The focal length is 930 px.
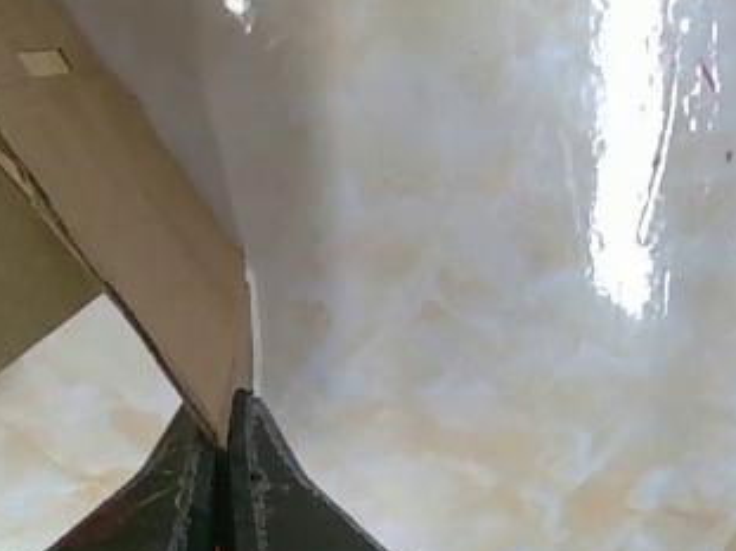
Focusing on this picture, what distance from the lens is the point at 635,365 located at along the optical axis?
0.677ft

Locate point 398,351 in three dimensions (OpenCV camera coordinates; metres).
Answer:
(0.006, 0.017, 0.207)

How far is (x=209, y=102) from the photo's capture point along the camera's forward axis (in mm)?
190

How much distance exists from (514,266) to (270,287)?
0.052 meters

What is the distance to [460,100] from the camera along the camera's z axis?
18.9 centimetres

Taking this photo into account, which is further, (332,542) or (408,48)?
(408,48)

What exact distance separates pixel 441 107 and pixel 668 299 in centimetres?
6.2

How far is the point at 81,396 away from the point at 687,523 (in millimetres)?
142

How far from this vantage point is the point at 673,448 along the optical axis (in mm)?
213

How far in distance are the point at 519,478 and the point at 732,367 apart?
51 mm

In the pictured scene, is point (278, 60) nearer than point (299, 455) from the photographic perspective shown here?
Yes

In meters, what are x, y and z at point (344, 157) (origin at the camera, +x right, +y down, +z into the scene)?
(-0.005, -0.024, 0.193)

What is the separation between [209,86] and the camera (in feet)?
0.621

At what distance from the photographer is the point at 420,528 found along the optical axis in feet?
0.728

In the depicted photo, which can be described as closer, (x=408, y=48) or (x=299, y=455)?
(x=408, y=48)

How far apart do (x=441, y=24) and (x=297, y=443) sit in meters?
0.098

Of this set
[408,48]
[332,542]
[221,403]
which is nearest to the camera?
[332,542]

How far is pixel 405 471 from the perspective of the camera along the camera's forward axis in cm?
21.7

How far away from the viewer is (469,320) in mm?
204

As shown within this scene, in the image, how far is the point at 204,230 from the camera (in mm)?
190

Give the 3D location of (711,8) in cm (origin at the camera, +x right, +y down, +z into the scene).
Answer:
(6.4, -5.0, 18.3)

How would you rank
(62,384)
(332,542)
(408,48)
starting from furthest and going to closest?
(62,384), (408,48), (332,542)

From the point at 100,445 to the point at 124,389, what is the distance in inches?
0.67
